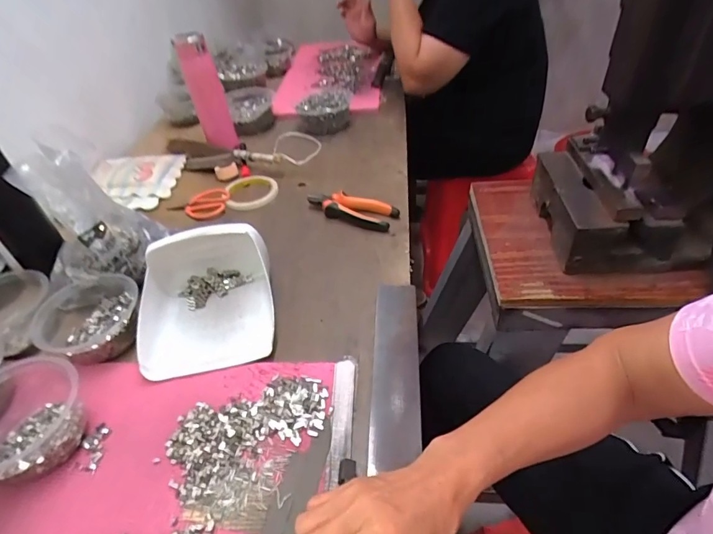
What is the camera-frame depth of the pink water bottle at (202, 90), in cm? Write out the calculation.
Edges: (185, 33), (227, 149)
Physical span parallel to the image plane ≈ 24.1 cm
Apparent span = √((227 − 185)² + (149 − 33)²) = 123 px
Focal length ≈ 430 px
Distance = focal length × physical span / apparent span = 430 × 24.1 / 123 = 84.3 cm
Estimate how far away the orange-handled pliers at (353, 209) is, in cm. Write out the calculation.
Edges: (307, 197), (399, 218)
Physical span parallel to the image plane ≈ 15.0 cm
Apparent span = √((399 − 307)² + (218 − 197)²) = 94 px
Distance = focal length × physical span / apparent span = 430 × 15.0 / 94 = 68.6 cm
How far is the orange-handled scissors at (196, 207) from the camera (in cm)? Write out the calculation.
Edges: (168, 209), (230, 195)
Physical span parallel to the image plane ≈ 10.9 cm
Apparent span = √((230 − 168)² + (209 − 195)²) = 64 px
Distance = focal length × physical span / apparent span = 430 × 10.9 / 64 = 73.2 cm
